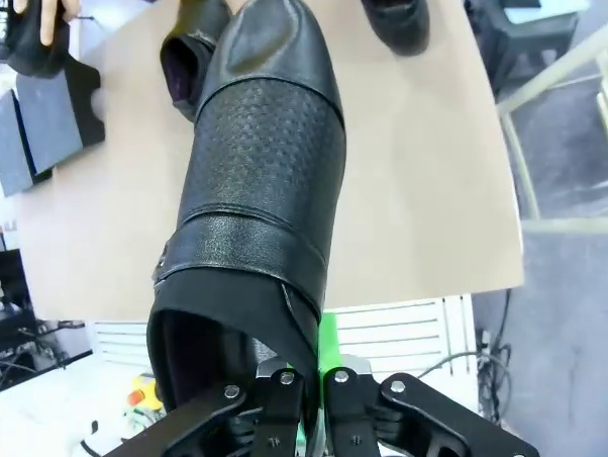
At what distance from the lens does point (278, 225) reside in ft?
0.41

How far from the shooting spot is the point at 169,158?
1.913 feet

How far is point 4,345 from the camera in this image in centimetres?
212.0

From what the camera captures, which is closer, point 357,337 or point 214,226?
point 214,226

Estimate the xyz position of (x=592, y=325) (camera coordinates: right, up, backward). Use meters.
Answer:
(1.083, -0.360, -1.040)

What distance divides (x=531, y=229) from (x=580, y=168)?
0.34 meters

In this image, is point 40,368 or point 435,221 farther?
point 40,368

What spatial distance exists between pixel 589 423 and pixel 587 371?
27.8 centimetres

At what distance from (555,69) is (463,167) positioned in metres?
0.55

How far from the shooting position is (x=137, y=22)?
0.59 meters

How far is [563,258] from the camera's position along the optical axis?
3.522 ft

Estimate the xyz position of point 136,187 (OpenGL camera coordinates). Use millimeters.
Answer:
(-305, 75, -621)

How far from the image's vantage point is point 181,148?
0.57 meters

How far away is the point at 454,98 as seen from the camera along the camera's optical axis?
0.41 m

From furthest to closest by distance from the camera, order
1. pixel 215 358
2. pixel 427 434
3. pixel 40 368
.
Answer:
pixel 40 368 → pixel 215 358 → pixel 427 434

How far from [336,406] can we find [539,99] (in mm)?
1393

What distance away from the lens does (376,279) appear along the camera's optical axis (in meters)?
0.47

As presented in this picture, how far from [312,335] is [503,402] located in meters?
1.49

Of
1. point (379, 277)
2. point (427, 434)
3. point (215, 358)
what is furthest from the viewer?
point (379, 277)

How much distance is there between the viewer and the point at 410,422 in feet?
0.30

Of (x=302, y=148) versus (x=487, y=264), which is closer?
(x=302, y=148)

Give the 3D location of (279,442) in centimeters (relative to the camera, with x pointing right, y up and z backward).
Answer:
(-0.6, -5.2, -7.9)

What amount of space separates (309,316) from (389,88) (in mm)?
391
